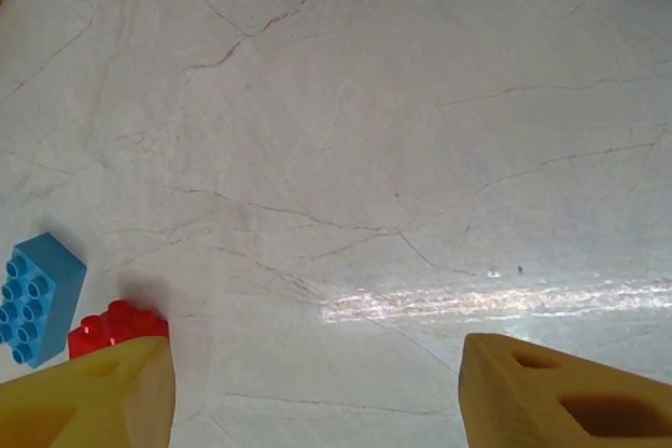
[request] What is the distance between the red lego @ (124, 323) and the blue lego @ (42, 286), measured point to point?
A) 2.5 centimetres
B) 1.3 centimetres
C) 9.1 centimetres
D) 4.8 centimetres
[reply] D
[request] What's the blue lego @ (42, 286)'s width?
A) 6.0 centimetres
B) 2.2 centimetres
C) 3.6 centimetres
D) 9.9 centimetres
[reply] C
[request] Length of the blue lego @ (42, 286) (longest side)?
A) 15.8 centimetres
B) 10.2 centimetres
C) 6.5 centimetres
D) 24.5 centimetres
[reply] C
